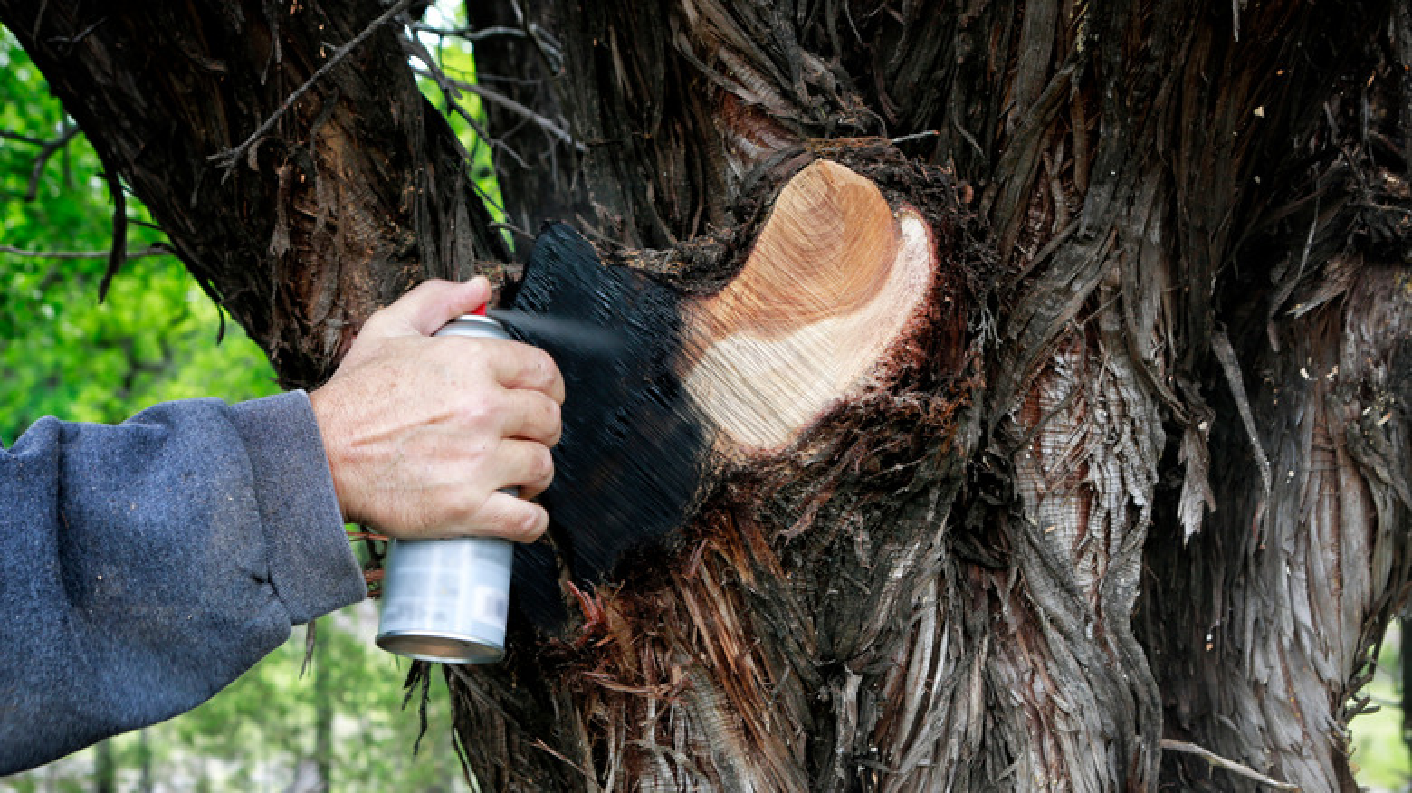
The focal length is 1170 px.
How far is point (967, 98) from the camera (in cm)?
65.1
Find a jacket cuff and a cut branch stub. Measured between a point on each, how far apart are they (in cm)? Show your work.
Jacket cuff: pixel (297, 507), depth ≈ 54.6 cm
Cut branch stub: pixel (712, 364), depth ≈ 60.0 cm
Offset in the image plane ≈ 20.6 cm
Depth offset = 60.0 - 54.6 = 5.4 cm
Distance = sqrt(offset in the image plane^2 + depth offset^2) = sqrt(20.6^2 + 5.4^2) = 21.3 cm
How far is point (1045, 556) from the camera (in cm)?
66.1
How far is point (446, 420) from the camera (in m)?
0.574
